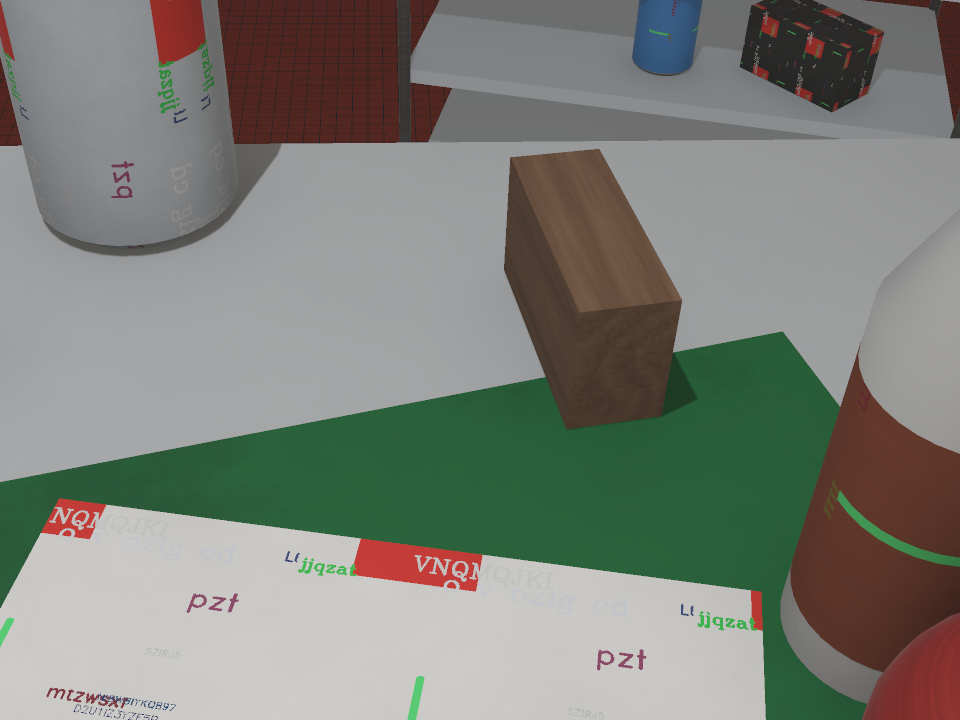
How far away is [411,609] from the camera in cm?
34.5

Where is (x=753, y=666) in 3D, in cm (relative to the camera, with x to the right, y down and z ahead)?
(7.4, 8.3, 33.5)

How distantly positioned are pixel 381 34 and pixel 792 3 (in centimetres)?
94.8

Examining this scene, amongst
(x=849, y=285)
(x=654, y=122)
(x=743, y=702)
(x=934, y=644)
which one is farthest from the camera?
(x=654, y=122)

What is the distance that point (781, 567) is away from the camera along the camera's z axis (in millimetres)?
361

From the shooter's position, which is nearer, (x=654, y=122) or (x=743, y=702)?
(x=743, y=702)

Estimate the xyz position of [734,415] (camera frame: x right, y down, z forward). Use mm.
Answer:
(84, 18, 408)

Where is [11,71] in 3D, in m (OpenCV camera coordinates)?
(-0.162, -0.100, 0.425)

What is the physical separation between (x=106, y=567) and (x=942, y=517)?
225mm

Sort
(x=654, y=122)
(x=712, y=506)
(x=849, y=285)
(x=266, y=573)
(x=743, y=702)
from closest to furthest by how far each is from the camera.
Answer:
(x=743, y=702) < (x=266, y=573) < (x=712, y=506) < (x=849, y=285) < (x=654, y=122)

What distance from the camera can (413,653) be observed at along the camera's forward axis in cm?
33.4

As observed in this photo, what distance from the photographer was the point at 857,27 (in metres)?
1.270

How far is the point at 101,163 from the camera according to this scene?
0.435 m

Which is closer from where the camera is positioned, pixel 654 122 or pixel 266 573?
pixel 266 573

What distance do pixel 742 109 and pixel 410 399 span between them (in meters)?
0.960

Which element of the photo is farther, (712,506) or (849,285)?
(849,285)

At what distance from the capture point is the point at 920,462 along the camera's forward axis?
10.71 inches

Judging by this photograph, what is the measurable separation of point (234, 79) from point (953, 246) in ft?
5.987

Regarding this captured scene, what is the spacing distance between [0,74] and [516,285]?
174.5cm

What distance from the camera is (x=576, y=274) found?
15.01 inches

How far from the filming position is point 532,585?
0.353 metres

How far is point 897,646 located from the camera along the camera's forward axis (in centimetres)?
30.9

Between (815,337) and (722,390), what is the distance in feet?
0.159
